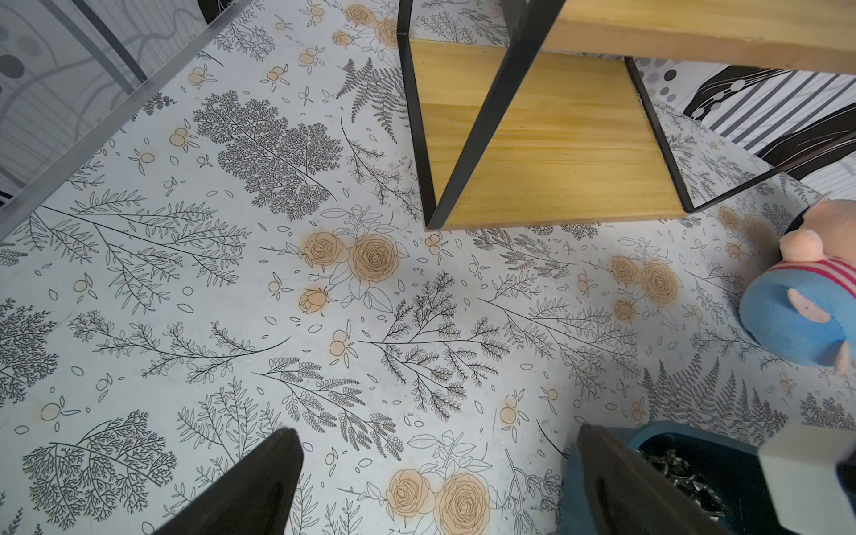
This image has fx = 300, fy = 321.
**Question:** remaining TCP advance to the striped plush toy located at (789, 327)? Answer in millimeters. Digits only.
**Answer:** 156

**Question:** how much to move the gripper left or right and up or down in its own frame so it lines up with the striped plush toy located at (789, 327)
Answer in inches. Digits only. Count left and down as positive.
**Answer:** [-12.7, 3.1]

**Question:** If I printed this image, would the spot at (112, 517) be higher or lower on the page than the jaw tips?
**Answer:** lower

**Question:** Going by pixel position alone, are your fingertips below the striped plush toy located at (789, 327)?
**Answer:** yes

